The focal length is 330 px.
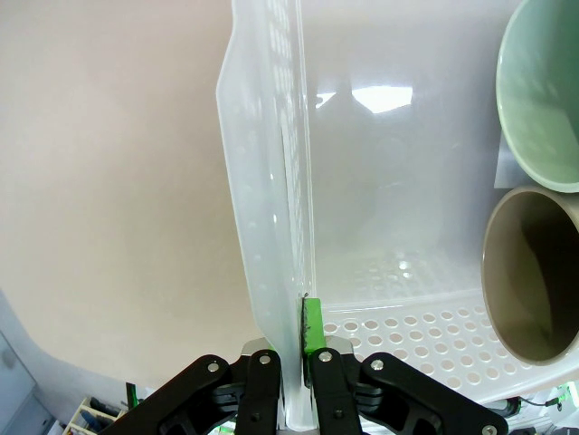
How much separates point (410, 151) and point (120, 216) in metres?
0.206

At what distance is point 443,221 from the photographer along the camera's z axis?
0.626ft

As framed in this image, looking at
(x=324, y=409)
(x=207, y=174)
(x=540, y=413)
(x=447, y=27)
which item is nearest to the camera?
(x=324, y=409)

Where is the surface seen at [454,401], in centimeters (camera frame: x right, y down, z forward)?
(5.0, 5.4, 7.9)

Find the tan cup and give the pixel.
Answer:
[534, 273]

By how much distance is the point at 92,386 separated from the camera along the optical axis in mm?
2343

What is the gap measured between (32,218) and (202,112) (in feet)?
0.706

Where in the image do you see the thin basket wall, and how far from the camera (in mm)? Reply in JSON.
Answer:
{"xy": [272, 227], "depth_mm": 86}

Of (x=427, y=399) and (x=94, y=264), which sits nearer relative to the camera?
(x=427, y=399)

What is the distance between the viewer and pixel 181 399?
87 millimetres

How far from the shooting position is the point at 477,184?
6.94 inches

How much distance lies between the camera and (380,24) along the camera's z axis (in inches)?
5.72

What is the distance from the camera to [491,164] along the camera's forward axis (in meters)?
0.169

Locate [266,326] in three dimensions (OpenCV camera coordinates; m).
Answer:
(-0.007, 0.031, 0.094)

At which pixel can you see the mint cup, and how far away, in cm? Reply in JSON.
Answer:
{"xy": [543, 91], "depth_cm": 13.9}

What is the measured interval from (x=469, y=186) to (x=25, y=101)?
332 millimetres

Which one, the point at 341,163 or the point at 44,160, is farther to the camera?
the point at 44,160

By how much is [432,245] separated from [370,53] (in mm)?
124

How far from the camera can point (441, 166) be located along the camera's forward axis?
0.175m

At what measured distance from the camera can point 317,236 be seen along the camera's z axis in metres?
0.208
